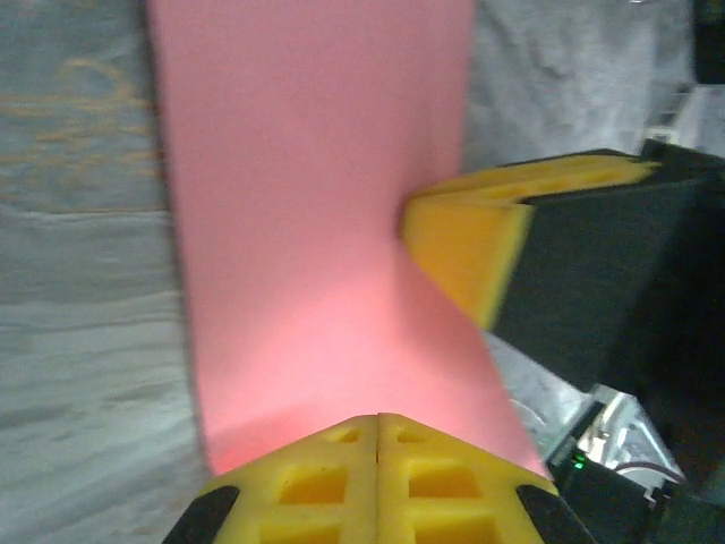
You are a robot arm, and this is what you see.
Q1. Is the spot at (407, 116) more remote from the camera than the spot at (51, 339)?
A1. yes

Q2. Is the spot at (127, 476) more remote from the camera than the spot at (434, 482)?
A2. yes

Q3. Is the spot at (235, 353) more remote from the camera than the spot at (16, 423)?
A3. yes

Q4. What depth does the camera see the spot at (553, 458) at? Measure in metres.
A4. 0.368 m

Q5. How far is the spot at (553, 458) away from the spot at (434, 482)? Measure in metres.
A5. 0.351 m

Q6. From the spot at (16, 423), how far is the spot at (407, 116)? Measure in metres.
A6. 0.112 m

